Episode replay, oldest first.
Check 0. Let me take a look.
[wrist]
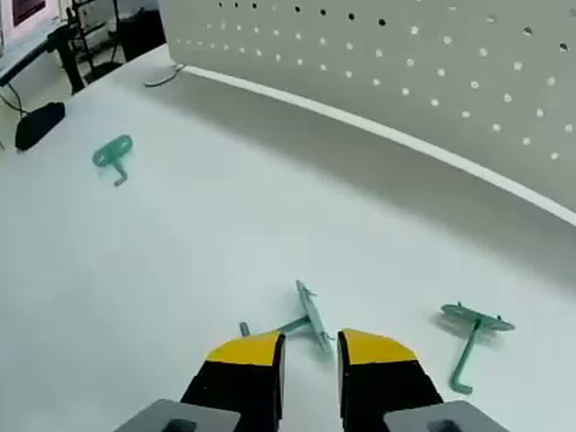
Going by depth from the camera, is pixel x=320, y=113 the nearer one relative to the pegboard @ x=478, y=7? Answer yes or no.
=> No
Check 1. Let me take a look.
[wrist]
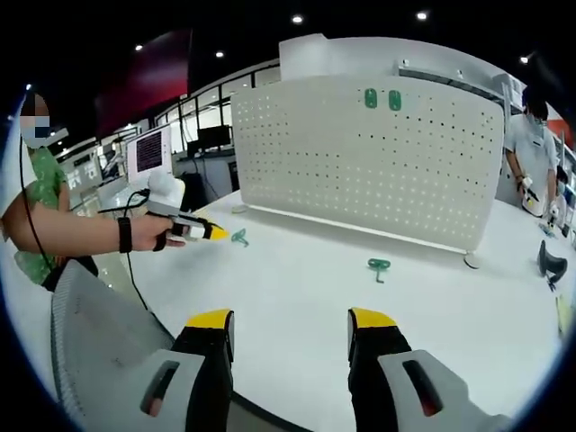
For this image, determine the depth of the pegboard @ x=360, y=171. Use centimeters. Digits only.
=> 39.4
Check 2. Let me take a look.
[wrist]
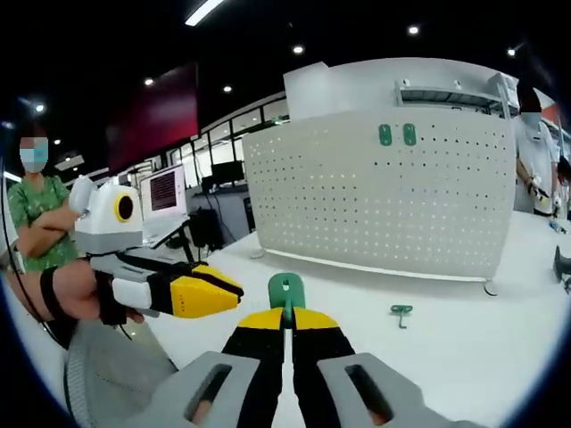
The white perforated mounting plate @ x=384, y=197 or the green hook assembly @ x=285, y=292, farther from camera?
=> white perforated mounting plate
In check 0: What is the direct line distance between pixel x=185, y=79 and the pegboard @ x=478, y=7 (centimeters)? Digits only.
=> 35.1
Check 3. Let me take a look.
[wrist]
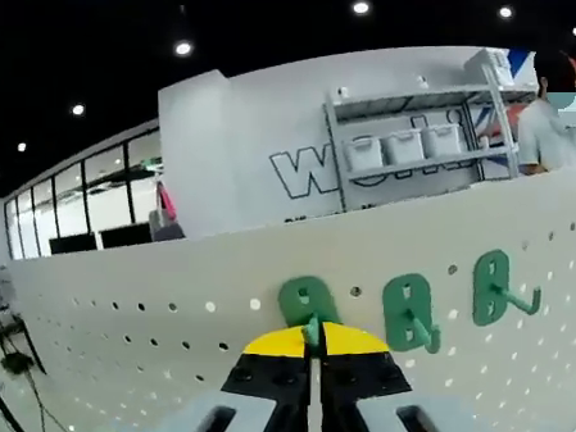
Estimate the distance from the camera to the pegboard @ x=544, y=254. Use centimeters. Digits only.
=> 10.7
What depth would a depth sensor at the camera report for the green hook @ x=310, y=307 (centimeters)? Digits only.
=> 12.8
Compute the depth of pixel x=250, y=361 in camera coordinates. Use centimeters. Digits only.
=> 8.3
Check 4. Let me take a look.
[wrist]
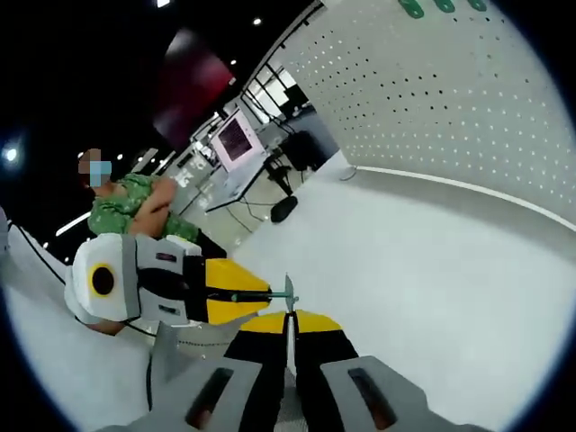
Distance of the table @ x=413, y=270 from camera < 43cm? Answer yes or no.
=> Yes
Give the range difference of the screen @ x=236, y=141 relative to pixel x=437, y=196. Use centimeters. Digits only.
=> 50.2
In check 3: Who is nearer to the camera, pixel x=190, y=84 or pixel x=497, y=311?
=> pixel x=497, y=311
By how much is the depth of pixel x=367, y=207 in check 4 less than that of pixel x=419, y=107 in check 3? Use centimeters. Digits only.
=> 181.2
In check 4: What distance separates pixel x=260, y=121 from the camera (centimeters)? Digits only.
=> 529.4
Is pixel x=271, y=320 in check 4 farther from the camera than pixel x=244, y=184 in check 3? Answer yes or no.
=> No
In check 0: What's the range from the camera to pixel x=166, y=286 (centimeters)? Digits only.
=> 17.8
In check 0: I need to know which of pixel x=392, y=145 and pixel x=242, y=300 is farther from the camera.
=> pixel x=392, y=145
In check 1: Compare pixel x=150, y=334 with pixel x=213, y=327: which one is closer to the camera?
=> pixel x=213, y=327
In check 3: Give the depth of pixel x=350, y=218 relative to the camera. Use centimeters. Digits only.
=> 12.3
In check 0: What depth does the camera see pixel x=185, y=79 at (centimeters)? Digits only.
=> 36.1
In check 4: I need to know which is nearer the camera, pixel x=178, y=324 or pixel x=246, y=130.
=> pixel x=178, y=324
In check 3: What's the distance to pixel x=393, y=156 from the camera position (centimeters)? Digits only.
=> 190.7
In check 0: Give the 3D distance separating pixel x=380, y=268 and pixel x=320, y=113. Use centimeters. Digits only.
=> 16.9
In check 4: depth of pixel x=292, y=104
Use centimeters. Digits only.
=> 246.4
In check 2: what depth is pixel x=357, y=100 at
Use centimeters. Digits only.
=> 218.4
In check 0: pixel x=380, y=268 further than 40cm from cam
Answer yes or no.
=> No
